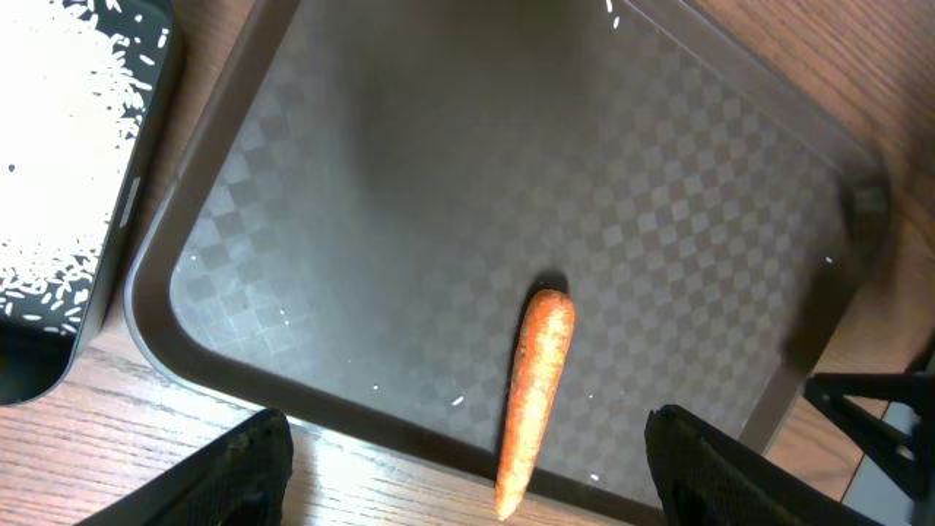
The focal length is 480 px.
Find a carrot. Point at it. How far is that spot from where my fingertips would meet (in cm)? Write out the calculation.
Where the fingertips would meet: pixel (466, 431), depth ≈ 9.5 cm
Carrot: pixel (547, 328), depth ≈ 26.5 cm
Ahead = object depth - fingertip depth = 26.5 - 9.5 = 17.0 cm
Right of the fingertips ≈ 4.3 cm
Down from the fingertips ≈ 0.2 cm
Straight-line distance = √(ahead² + right² + down²) = √(17.0² + 4.3² + 0.2²) = 17.5 cm
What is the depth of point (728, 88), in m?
0.293
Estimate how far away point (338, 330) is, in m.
0.257
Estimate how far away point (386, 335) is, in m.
0.265
